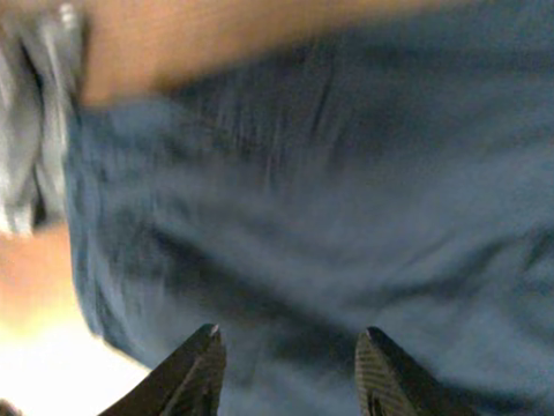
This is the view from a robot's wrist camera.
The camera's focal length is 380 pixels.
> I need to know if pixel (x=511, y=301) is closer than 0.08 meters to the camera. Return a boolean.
false
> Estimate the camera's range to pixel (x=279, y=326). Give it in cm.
I'd estimate 25.7 centimeters.
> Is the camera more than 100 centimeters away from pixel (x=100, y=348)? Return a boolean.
false
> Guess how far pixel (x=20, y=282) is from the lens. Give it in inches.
I'd say 21.2 inches.
